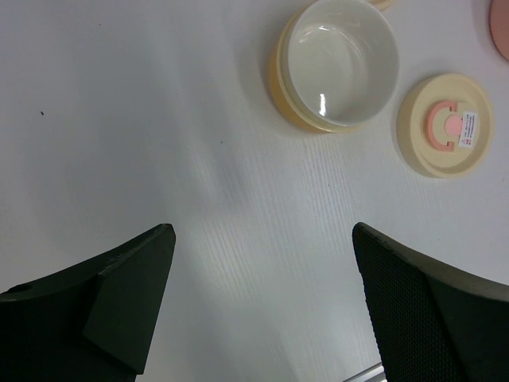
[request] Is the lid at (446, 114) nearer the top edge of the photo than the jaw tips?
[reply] yes
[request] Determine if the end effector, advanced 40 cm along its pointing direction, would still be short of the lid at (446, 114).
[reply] no
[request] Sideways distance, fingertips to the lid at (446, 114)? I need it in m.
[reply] 0.203 m to the right
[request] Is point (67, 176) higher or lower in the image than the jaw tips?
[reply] higher
